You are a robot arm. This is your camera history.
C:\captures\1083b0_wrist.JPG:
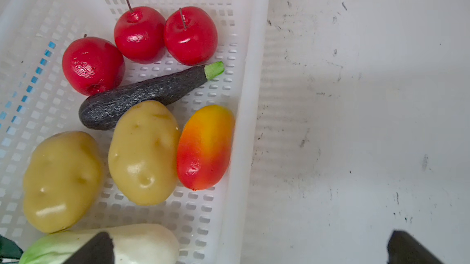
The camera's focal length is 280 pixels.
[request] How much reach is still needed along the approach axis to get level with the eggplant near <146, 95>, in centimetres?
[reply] 20.2
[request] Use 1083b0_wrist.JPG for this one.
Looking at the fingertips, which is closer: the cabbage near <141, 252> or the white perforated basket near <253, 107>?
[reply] white perforated basket
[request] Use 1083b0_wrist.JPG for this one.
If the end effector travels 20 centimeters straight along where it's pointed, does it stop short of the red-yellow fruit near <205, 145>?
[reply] No
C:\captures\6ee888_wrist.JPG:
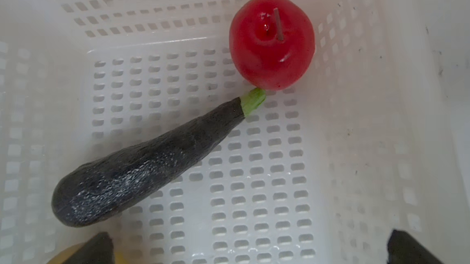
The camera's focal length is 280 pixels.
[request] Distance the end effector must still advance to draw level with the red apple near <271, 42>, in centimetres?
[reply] 11.5
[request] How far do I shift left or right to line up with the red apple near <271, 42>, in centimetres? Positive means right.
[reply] 1.5
